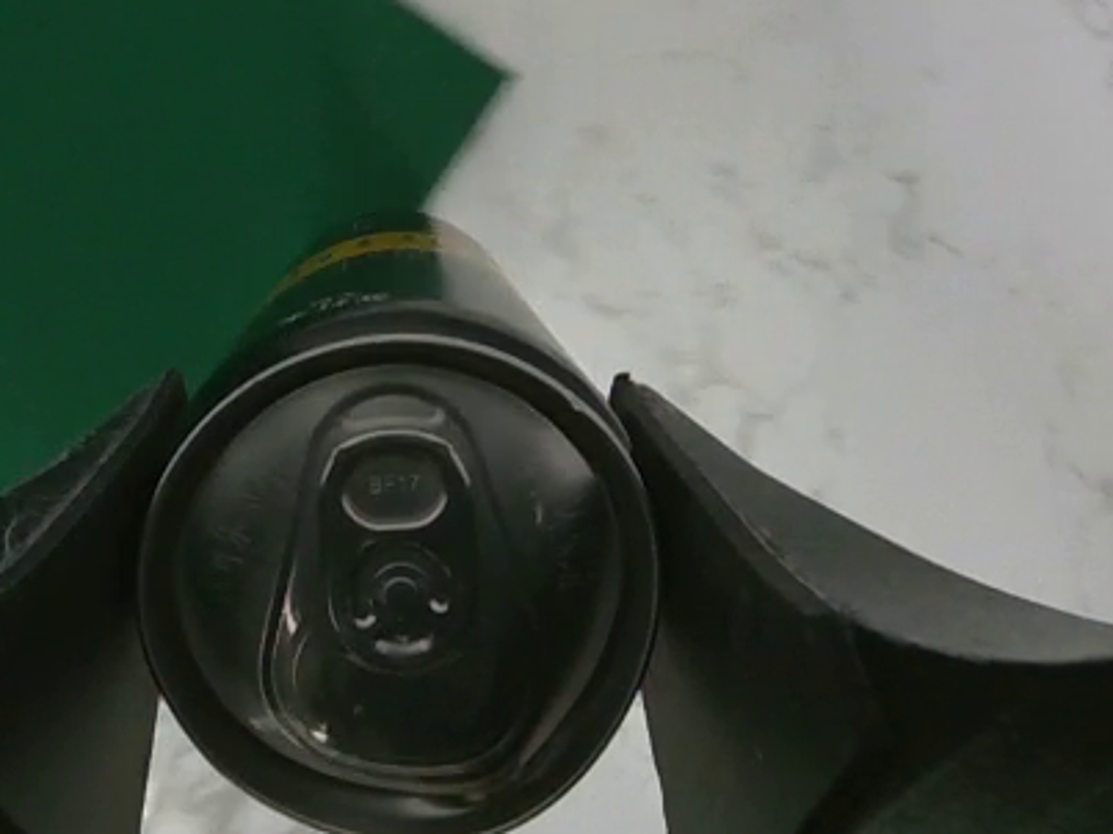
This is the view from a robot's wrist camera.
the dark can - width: 54 millimetres
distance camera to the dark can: 108 millimetres
